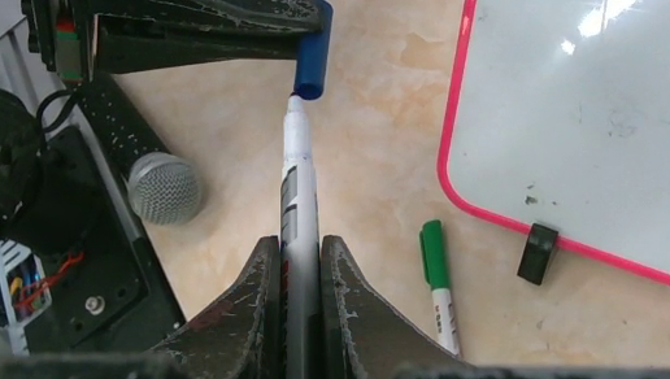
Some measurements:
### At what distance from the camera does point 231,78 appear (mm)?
462 mm

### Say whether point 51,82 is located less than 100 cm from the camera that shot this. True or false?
True

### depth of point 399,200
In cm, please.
36.1 cm

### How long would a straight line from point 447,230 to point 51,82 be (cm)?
42.6 cm

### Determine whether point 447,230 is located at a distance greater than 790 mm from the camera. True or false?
False

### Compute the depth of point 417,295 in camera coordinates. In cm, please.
33.2 cm

